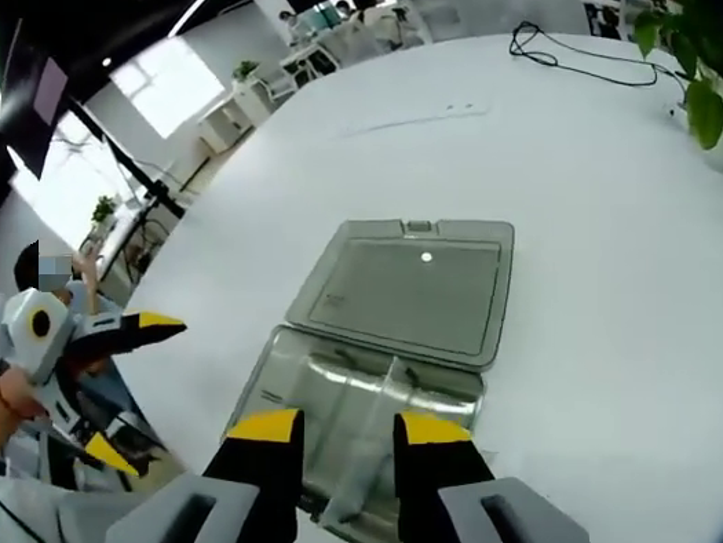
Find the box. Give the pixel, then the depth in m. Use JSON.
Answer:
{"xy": [376, 361], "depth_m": 0.196}

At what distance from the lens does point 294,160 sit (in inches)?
20.90

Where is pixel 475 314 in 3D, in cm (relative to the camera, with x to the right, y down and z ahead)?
(7.6, 2.8, 18.1)

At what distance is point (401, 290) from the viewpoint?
22.1 cm

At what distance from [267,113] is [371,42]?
2.273 meters

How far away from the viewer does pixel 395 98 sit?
20.32 inches

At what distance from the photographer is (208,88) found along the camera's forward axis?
13.229ft

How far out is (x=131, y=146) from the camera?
10.856 feet

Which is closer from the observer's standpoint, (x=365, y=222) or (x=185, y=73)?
(x=365, y=222)

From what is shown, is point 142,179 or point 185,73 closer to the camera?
point 142,179

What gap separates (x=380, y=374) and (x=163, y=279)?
0.543m

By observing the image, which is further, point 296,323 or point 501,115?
point 501,115

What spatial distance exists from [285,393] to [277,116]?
0.927m

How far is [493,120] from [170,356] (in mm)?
576

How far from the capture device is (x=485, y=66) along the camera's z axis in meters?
0.471

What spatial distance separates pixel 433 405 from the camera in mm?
179

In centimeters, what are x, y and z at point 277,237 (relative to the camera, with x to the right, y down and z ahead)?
(-11.5, -4.7, 38.7)

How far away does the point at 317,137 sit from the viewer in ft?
1.820
